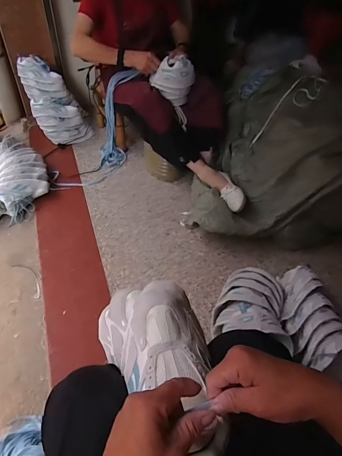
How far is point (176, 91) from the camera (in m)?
1.079
